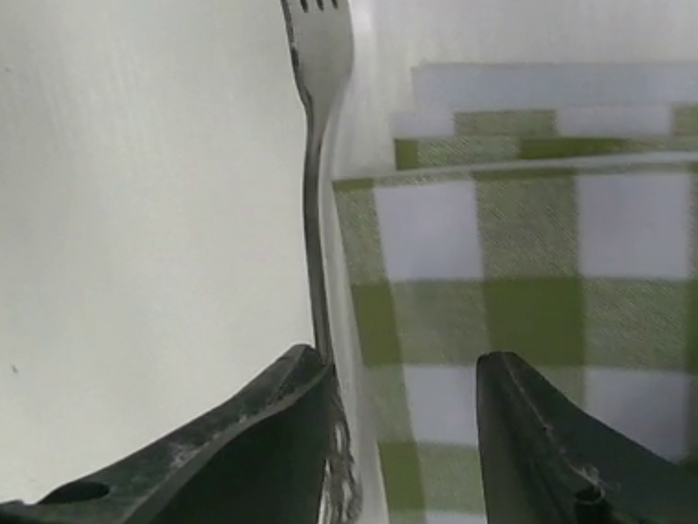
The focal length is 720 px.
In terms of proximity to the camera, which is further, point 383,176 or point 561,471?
point 383,176

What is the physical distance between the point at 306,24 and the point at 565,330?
0.316 feet

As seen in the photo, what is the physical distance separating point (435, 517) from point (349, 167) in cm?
10.7

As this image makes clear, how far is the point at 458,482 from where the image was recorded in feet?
0.666

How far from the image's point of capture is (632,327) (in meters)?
0.168

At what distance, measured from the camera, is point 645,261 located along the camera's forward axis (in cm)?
16.1

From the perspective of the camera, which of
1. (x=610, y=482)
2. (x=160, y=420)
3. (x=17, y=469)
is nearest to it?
(x=610, y=482)

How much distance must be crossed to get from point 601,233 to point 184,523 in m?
0.126

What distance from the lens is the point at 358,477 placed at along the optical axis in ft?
0.716

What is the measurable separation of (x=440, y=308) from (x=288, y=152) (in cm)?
5.5

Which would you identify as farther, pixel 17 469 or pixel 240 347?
pixel 17 469

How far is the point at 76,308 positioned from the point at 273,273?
0.073 meters

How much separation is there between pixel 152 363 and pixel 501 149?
0.131 meters

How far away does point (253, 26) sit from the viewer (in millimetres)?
176

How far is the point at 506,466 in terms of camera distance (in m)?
0.110

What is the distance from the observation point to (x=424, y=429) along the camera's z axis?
0.200 metres

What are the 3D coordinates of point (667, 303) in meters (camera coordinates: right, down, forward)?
(0.075, 0.010, 0.162)

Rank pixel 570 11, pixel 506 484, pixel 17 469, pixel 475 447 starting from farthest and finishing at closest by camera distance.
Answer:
pixel 17 469 → pixel 475 447 → pixel 570 11 → pixel 506 484

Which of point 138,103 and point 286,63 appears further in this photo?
point 138,103

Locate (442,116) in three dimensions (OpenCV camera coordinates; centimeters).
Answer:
(2.2, -3.4, 16.7)

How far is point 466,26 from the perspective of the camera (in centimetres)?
15.8

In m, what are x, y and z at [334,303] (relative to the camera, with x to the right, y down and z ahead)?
(-0.004, 0.011, 0.198)

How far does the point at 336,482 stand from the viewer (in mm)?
218
